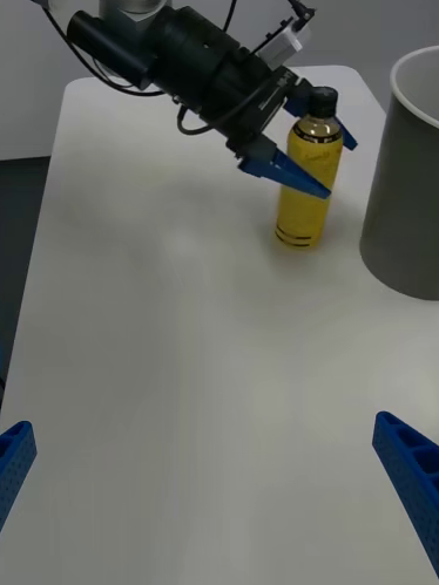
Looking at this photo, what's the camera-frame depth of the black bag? I can't tell, because I don't see any black bag.
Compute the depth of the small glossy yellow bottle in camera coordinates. 54.6 centimeters
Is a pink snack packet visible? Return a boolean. false
